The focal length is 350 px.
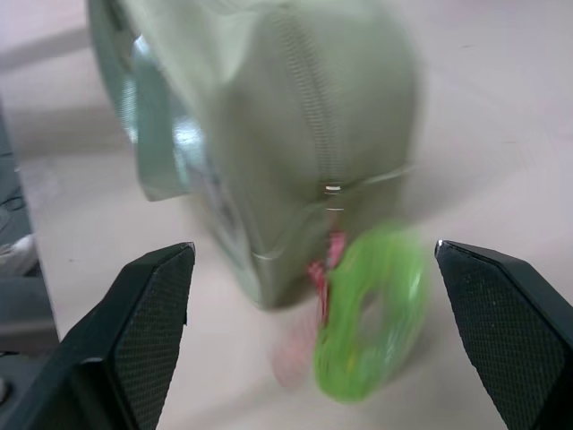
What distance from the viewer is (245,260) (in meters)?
0.163

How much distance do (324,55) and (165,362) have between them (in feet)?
0.367

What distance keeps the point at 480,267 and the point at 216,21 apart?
0.117 meters

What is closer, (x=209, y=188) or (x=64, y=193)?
(x=209, y=188)

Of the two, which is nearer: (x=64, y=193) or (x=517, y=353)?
(x=517, y=353)

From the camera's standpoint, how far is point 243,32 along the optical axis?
12.0cm

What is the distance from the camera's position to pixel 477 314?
8.2 centimetres

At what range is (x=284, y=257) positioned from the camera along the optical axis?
0.159 m

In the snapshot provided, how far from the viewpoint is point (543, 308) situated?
63mm

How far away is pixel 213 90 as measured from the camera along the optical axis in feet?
0.371

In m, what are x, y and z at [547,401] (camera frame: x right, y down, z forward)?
(0.047, 0.033, 0.063)

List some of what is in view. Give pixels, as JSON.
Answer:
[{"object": "green plush keychain", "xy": [373, 308]}]

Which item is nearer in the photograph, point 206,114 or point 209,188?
point 206,114

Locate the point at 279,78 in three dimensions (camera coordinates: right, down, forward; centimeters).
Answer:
(-0.1, -4.8, 12.5)

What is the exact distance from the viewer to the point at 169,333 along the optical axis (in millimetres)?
79

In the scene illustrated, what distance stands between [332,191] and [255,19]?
0.235ft

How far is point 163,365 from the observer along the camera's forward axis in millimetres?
75

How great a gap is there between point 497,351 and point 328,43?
4.37 inches
